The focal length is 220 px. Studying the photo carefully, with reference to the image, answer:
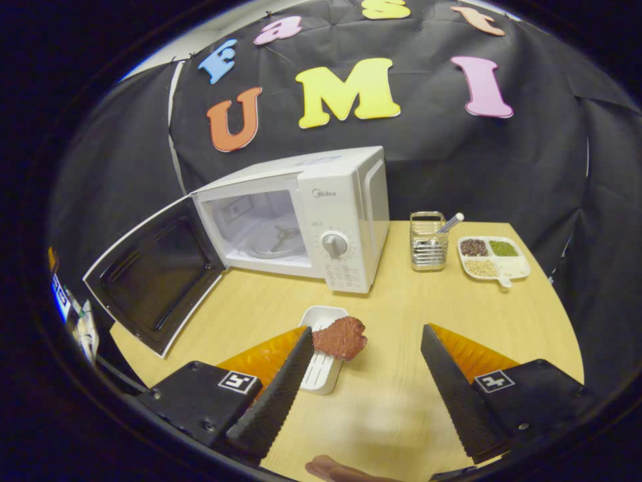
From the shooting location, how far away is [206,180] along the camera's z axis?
0.85 m

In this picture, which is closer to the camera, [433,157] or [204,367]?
[204,367]

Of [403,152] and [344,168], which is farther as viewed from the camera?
[403,152]

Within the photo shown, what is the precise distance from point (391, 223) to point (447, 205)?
211 millimetres

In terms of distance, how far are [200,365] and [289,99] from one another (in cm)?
84.2

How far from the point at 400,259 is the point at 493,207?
43.0 centimetres

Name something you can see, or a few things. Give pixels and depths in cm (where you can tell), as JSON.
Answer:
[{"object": "microwave", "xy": [331, 207], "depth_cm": 29.2}, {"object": "wire utensil holder", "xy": [428, 241]}, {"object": "small white dish", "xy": [321, 359], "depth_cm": 24.3}, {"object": "door", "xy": [156, 274]}]

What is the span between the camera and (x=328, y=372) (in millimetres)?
215

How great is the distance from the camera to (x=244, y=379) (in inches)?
2.80

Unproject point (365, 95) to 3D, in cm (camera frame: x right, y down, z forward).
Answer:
(11.3, -53.0, 52.4)

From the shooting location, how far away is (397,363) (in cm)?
23.9

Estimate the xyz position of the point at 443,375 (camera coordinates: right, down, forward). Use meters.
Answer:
(0.061, 0.082, 0.078)

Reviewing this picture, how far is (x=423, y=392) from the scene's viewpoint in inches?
7.22

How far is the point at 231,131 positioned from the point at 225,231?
0.50 metres

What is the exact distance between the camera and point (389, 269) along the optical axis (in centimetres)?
43.3

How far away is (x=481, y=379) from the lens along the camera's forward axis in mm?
52

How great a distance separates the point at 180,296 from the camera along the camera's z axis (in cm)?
40.2

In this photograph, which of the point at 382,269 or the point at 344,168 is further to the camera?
the point at 382,269
